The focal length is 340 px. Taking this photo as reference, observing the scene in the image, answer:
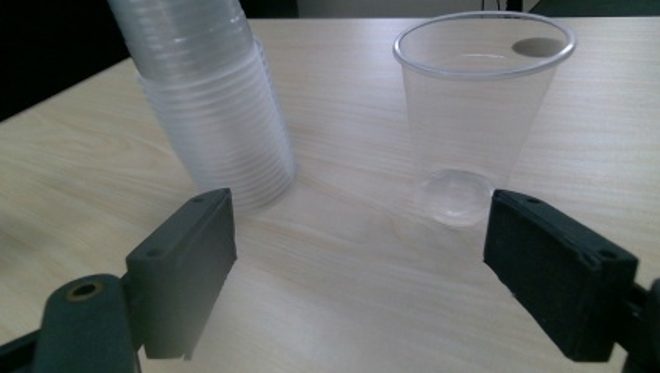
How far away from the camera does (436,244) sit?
0.592 feet

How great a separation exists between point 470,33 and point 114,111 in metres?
0.376

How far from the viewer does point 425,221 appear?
193 millimetres

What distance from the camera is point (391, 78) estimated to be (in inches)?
13.05

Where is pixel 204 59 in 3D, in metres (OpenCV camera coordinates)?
(-0.059, -0.060, 0.159)

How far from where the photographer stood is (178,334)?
69 millimetres

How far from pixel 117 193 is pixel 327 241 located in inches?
7.04

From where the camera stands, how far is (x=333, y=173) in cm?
23.8

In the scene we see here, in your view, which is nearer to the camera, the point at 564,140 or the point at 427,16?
the point at 564,140

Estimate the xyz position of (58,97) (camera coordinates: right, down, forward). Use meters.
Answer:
(-0.358, -0.118, 0.444)

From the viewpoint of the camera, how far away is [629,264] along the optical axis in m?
0.062

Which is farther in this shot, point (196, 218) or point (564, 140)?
point (564, 140)

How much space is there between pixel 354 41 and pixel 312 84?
4.57 inches

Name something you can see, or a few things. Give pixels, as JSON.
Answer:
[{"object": "cup", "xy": [477, 117]}]

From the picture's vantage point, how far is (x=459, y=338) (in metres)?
0.144

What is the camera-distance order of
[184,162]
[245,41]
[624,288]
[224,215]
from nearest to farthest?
[624,288] < [224,215] < [245,41] < [184,162]

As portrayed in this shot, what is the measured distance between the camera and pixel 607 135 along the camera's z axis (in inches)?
8.71

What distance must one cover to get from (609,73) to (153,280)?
0.357m
